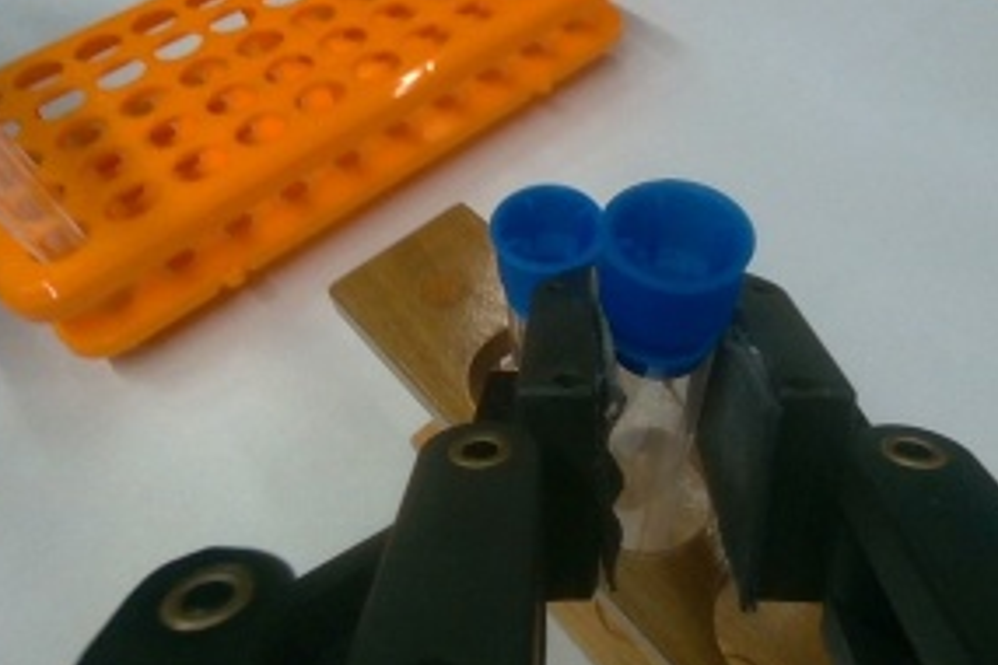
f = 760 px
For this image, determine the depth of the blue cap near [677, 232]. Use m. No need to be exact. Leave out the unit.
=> 0.07
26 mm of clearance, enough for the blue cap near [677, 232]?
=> Yes
